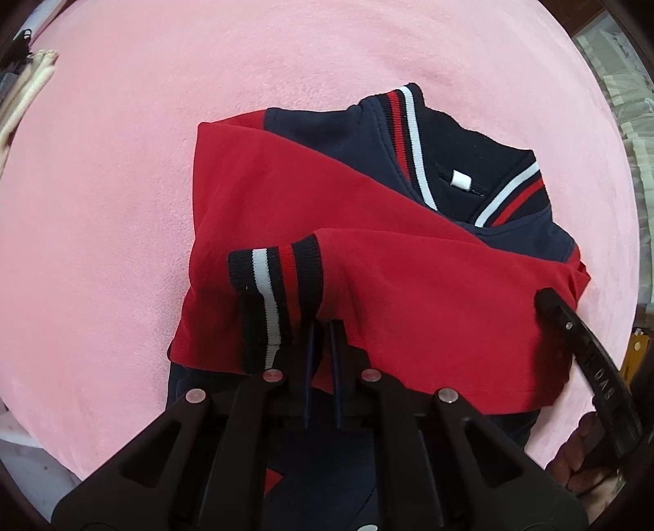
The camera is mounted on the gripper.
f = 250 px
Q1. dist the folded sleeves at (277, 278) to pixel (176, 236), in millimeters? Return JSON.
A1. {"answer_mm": 90}

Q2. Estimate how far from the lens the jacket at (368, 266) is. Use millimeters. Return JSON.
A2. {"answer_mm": 135}

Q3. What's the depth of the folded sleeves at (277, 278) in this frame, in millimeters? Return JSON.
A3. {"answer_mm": 122}

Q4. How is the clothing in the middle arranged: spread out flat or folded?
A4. Folded, sleeve across the body

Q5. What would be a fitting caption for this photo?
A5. Gripper over a red and navy jacket on pink fabric

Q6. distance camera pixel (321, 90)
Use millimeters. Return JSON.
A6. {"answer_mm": 172}

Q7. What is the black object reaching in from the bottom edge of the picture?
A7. It is a two-jawed gripper.

